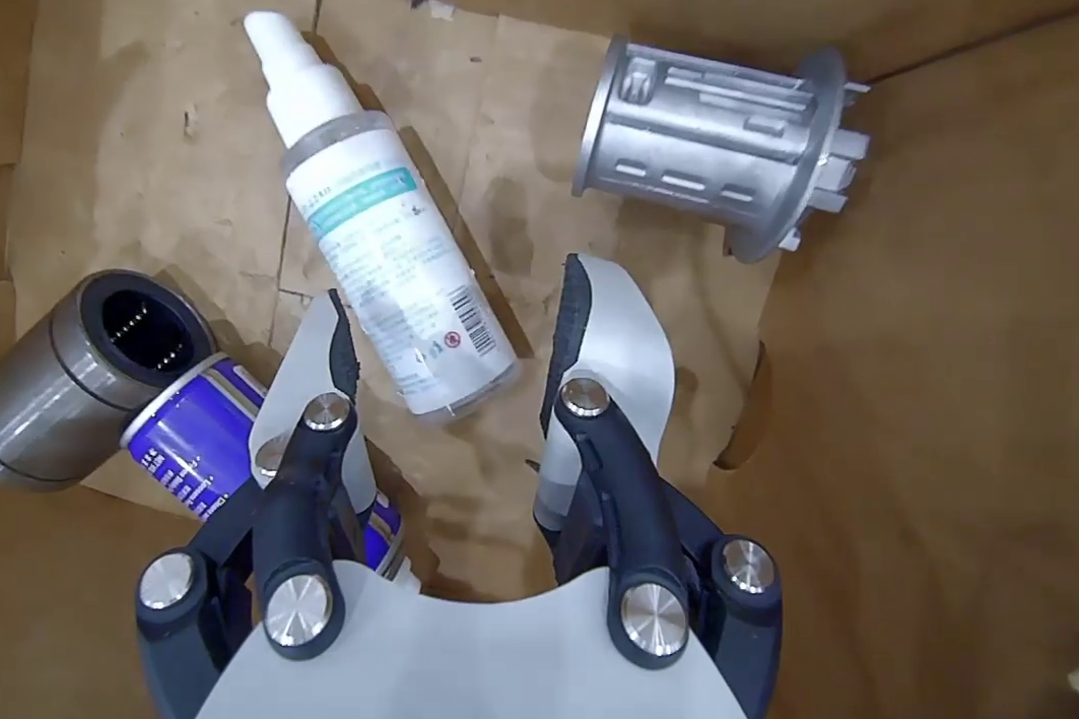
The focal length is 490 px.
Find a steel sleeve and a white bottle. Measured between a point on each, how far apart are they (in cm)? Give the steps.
Steel sleeve: at (65, 382), depth ≈ 14.7 cm
White bottle: at (378, 216), depth ≈ 14.2 cm
Difference in the image plane ≈ 10.5 cm
Depth difference = 14.7 - 14.2 = 0.5 cm
Distance = sqrt(difference in the image plane^2 + depth difference^2) = sqrt(10.5^2 + 0.5^2) = 10.5 cm
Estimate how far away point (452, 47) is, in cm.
16.1
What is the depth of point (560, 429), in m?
0.080
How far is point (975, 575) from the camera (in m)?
0.074
